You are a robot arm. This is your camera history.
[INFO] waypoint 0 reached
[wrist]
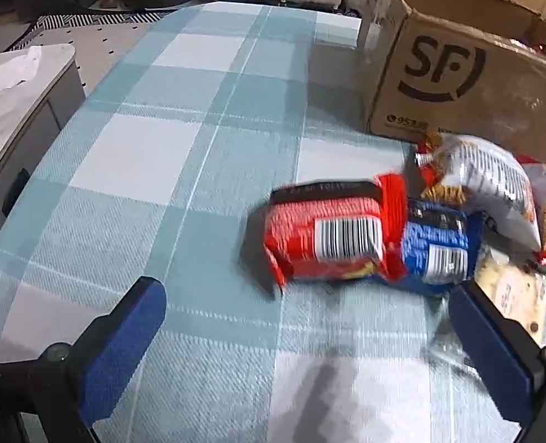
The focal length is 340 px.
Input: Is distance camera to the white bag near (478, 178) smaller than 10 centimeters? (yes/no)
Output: no
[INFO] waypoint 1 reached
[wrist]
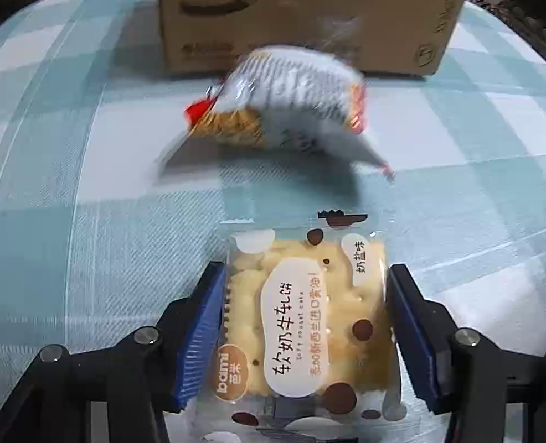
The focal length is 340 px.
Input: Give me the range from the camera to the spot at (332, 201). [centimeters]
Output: 18.5 centimeters
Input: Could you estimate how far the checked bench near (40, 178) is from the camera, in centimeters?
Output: 17.6 centimeters
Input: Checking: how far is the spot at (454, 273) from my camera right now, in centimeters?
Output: 16.6 centimeters
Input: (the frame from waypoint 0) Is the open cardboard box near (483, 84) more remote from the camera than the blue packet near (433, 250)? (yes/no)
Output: yes
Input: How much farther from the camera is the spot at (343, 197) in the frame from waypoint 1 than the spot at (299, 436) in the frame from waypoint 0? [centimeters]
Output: 3.6 centimeters
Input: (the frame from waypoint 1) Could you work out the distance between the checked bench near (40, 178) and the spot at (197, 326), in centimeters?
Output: 16.0 centimeters
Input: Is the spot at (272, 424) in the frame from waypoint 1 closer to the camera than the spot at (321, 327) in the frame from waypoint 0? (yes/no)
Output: yes
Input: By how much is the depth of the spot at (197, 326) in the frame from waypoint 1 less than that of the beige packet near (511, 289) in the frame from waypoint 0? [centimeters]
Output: 7.4 centimeters
